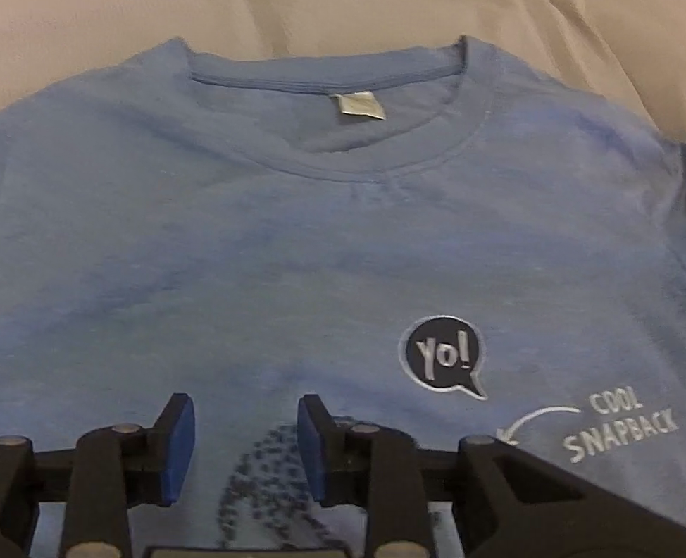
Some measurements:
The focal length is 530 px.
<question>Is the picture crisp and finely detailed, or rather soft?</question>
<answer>The picture is rather soft, with fine detail smeared.</answer>
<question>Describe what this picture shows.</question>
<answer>A blue T-shirt with printed graphics lies on a pale beige cloth, with dark gripper jaws in the foreground.</answer>
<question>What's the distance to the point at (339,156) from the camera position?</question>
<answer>about 10.3 in</answer>
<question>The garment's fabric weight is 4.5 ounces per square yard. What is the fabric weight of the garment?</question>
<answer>The garment's fabric weight is 4.5 ounces per square yard.</answer>
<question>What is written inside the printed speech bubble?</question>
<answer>The speech bubble says "Yo!".</answer>
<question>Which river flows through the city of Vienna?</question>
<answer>The Danube</answer>
